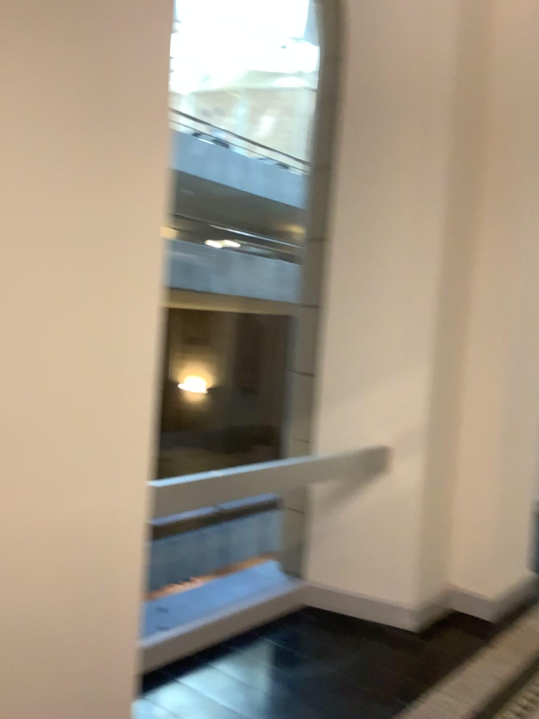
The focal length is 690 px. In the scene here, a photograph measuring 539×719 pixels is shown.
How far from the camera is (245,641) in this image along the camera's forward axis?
11.1 ft

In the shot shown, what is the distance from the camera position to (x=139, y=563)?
7.18 feet

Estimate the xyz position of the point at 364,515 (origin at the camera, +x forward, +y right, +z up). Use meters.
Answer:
(3.85, 0.53, -0.87)

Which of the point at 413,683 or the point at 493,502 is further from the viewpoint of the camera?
the point at 493,502

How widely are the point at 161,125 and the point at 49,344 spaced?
0.77m

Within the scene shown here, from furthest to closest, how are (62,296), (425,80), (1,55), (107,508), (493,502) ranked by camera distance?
(493,502) > (425,80) > (107,508) > (62,296) > (1,55)

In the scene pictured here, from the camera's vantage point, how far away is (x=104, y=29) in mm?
1938

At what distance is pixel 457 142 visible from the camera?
12.3 ft

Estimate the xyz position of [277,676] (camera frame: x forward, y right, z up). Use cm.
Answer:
(306, 4, -140)

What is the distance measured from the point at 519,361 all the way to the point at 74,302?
2.81 meters

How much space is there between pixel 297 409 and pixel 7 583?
2406mm

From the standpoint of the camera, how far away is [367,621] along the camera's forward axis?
3.73 m

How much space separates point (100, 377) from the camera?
202 centimetres

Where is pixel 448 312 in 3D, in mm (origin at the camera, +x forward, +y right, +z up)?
(3935, 1016, 266)

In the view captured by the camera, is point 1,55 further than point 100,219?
No

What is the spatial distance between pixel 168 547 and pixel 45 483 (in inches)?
87.5

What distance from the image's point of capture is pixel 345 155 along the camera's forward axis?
3.87 m

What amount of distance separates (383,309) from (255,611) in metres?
1.74

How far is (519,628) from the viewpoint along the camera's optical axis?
152 inches

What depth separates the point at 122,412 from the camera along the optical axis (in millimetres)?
2102

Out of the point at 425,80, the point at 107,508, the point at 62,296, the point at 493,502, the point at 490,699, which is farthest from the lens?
the point at 493,502

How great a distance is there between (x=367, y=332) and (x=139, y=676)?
81.5 inches

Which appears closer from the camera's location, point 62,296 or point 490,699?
point 62,296
